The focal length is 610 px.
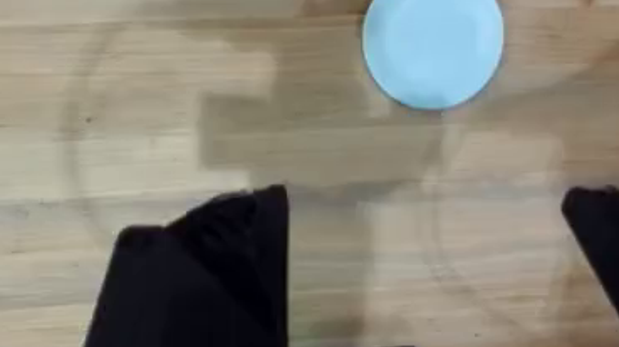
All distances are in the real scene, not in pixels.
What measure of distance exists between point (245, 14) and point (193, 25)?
1.66 inches

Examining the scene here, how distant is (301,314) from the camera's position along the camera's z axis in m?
0.531

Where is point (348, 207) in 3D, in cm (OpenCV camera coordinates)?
(3.2, 2.8, 51.7)

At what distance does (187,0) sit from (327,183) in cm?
18.6

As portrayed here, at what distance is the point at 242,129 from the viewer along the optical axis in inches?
19.54

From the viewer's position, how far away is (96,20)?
1.539 ft

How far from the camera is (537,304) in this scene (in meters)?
0.552

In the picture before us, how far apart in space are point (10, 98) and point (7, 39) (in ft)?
0.149

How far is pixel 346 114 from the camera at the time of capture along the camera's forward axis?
1.650 ft

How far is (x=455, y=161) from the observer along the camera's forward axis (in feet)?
1.705

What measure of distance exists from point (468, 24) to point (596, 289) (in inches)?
10.36

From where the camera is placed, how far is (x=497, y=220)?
533mm

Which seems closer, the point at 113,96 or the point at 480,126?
the point at 113,96

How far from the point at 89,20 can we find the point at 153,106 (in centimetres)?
8.2

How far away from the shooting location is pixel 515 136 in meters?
0.521

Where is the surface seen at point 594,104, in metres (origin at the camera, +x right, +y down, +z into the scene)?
(0.240, -0.058, 0.523)

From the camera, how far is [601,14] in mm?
509

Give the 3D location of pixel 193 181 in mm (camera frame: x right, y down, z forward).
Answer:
(-95, 7, 500)

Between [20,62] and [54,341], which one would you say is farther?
[54,341]

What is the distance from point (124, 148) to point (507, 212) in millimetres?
327

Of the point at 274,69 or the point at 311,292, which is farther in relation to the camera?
the point at 311,292
